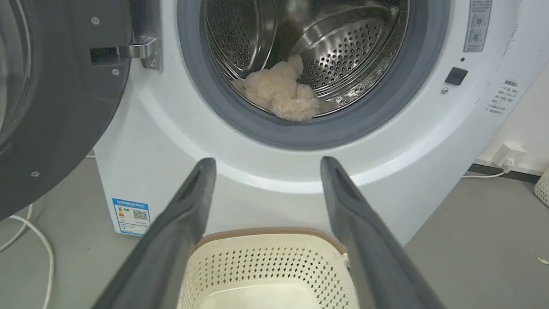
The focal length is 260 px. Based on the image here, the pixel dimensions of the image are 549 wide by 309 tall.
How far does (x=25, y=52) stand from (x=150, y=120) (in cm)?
16.7

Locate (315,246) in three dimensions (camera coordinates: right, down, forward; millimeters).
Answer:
(79, 183, 515)

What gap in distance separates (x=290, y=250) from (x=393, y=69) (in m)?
0.381

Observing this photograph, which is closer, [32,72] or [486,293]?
[32,72]

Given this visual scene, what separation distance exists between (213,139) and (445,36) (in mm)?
360

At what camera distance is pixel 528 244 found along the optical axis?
2.635 ft

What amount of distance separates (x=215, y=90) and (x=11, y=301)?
53.5 centimetres

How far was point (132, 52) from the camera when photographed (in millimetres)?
308

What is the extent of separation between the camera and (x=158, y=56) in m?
0.345

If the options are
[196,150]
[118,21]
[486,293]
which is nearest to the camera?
[118,21]

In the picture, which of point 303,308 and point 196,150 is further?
point 303,308

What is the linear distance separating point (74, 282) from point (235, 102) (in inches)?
18.57

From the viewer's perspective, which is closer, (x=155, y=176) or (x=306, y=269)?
(x=155, y=176)

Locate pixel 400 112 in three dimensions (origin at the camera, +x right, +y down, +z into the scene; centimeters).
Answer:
(18.9, -6.3, 38.8)

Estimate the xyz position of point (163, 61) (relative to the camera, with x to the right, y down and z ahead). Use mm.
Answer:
(-154, -128, 353)

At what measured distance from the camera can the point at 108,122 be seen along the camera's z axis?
323 millimetres

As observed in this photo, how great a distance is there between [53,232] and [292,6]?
30.30 inches

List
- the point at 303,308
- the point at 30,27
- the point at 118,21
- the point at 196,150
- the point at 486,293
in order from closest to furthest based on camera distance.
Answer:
the point at 30,27 → the point at 118,21 → the point at 196,150 → the point at 303,308 → the point at 486,293

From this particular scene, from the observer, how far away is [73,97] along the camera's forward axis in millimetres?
280

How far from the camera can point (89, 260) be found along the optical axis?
0.530m

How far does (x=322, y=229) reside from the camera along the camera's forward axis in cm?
51.3

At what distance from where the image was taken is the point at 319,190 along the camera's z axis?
0.457 meters

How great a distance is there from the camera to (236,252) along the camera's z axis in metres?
0.492
